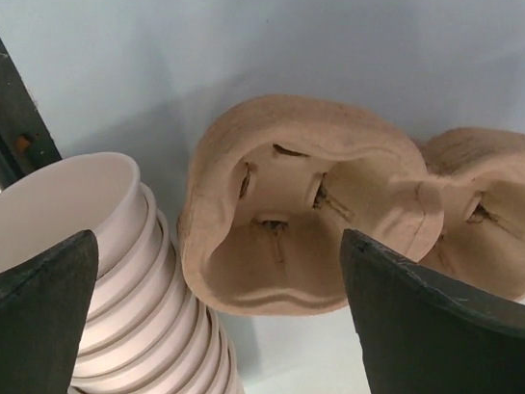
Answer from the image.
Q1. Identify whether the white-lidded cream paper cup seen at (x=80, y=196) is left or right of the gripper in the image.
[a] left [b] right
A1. a

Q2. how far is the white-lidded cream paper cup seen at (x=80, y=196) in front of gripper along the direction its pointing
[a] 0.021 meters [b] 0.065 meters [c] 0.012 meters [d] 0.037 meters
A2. d

